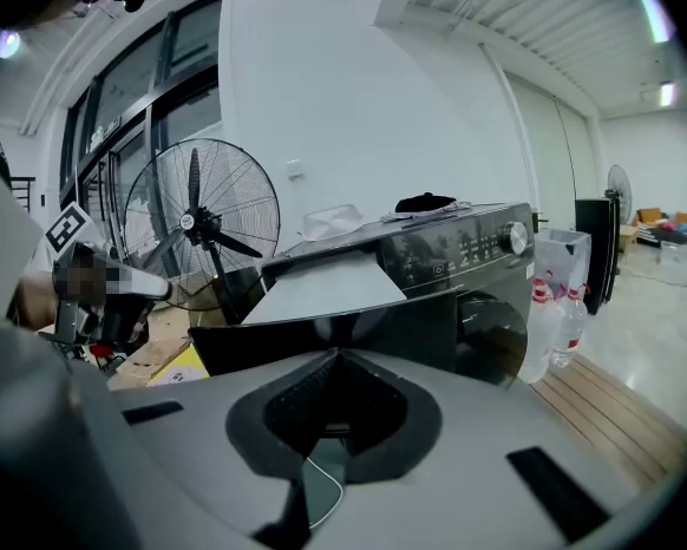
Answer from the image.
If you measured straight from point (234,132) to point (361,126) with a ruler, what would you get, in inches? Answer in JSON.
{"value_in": 30.7}
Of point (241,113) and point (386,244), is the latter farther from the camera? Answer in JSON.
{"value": false}
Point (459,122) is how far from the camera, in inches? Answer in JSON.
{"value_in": 34.5}
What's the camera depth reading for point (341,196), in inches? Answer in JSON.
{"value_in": 38.2}
